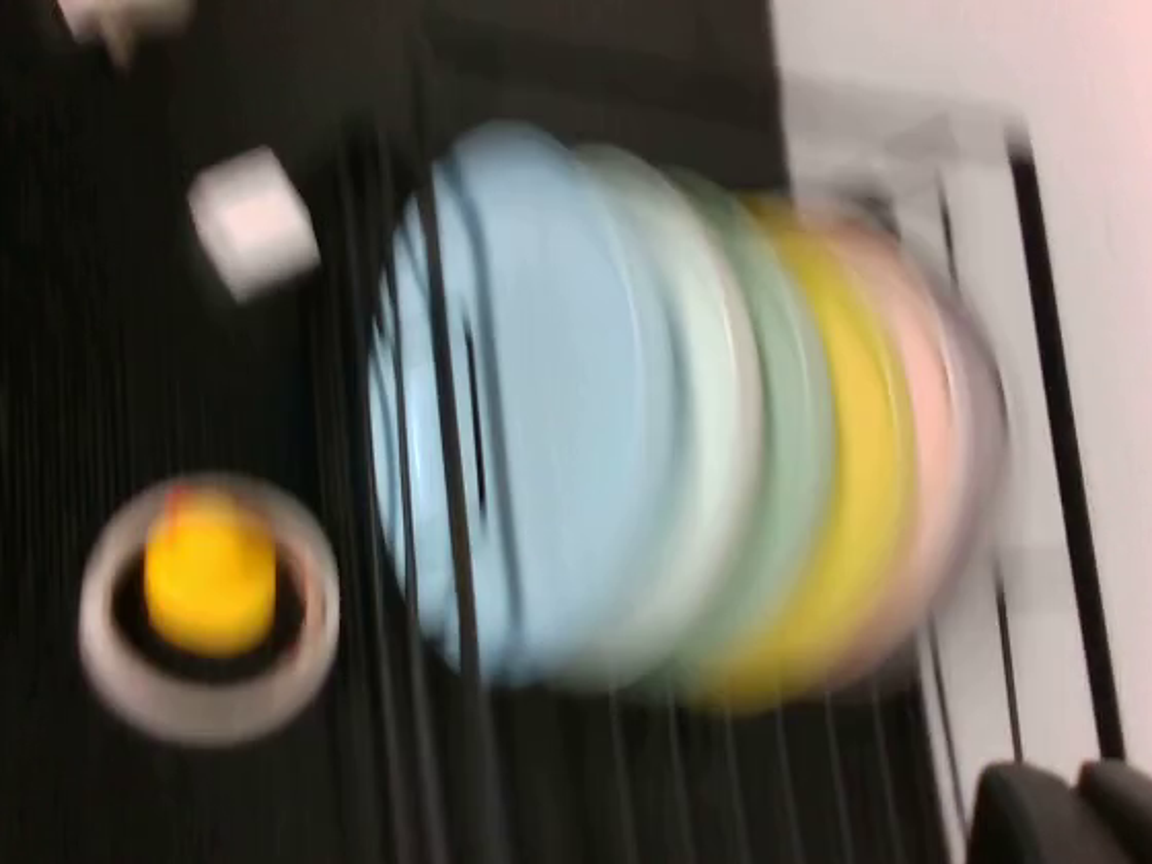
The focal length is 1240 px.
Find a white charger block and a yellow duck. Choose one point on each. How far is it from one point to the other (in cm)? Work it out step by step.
White charger block: at (249, 214), depth ≈ 50.8 cm
Yellow duck: at (208, 550), depth ≈ 47.8 cm
Gap across the image ≈ 13.6 cm
Depth gap = 50.8 − 47.8 = 3.0 cm
Distance = √(gap across the image² + depth gap²) = √(13.6² + 3.0²) = 13.9 cm
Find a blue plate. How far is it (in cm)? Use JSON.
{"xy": [564, 371], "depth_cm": 44.1}
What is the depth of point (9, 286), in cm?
47.4
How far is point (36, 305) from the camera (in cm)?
47.8
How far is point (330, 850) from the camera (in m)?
0.503
